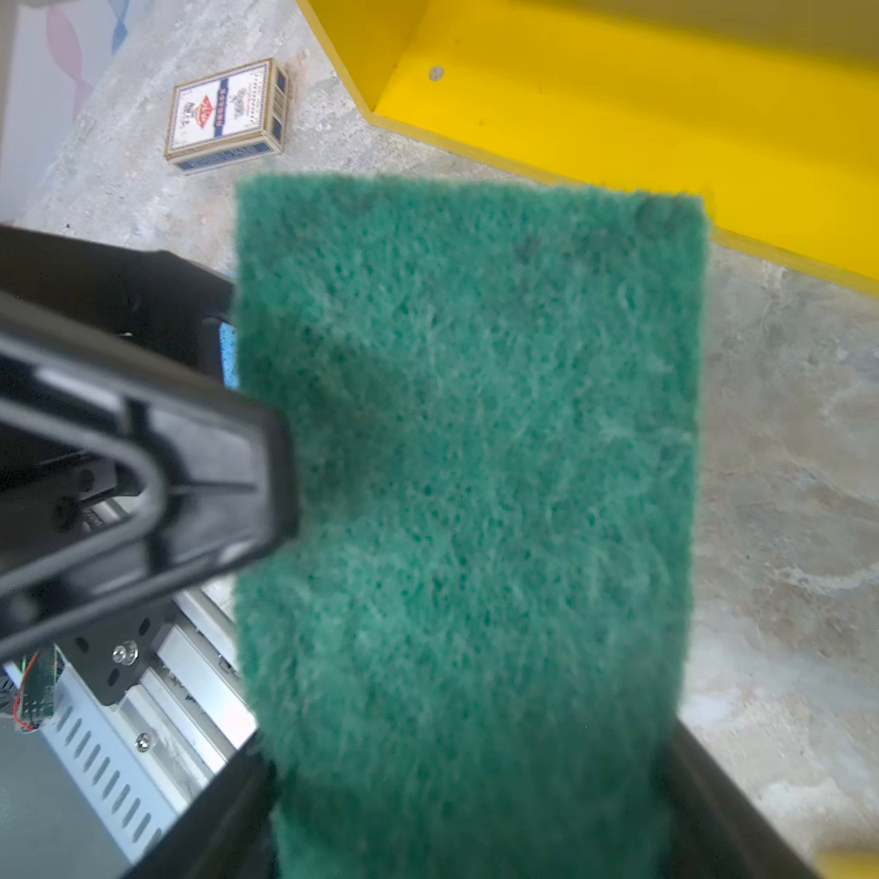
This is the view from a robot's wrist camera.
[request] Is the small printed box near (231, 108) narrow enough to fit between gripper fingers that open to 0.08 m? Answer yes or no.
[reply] yes
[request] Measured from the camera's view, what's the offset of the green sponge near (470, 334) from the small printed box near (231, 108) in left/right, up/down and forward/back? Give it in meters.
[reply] right: 0.169 m, down: 0.208 m, back: 0.284 m
